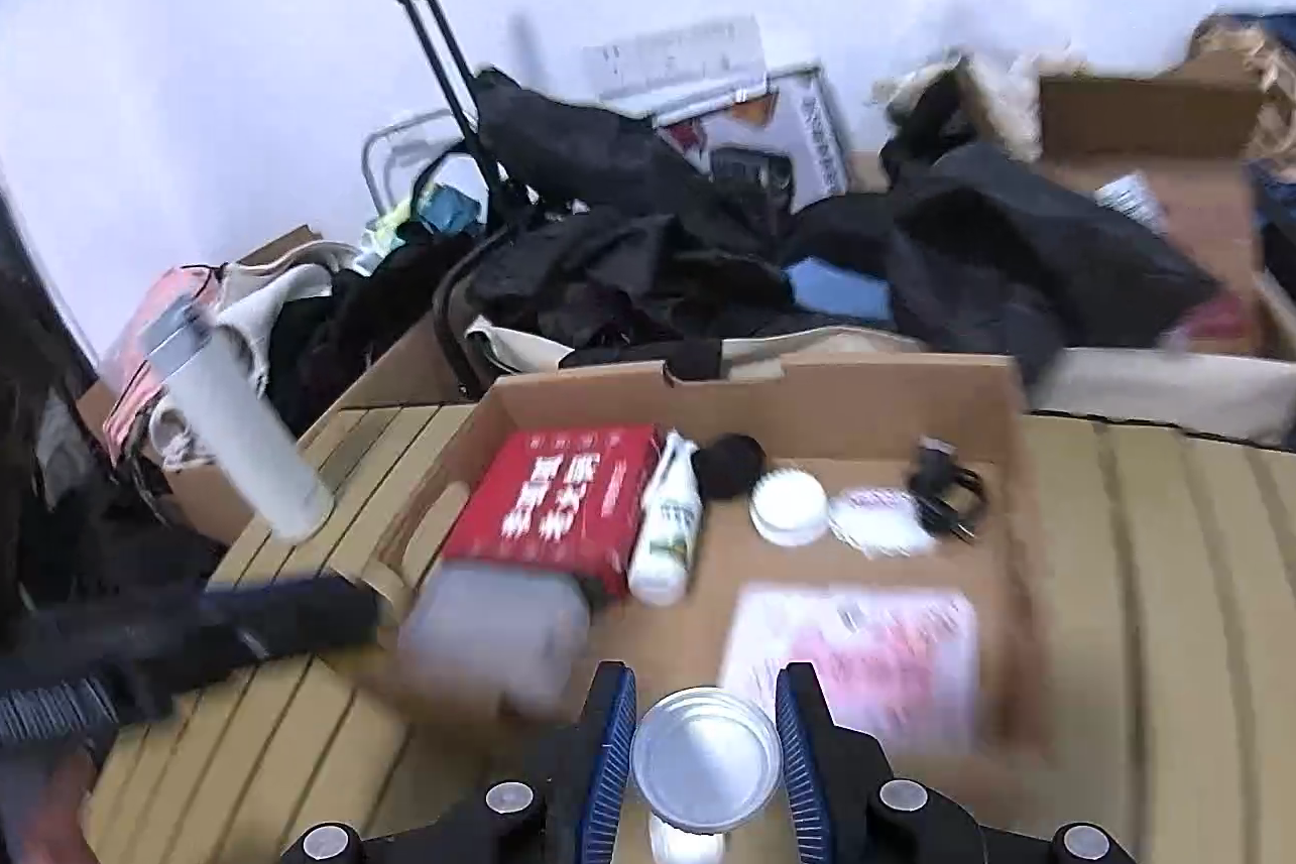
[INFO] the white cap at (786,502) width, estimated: 1.5 in.
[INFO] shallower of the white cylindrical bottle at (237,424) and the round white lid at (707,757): The round white lid.
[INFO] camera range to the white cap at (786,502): 12.1 in.
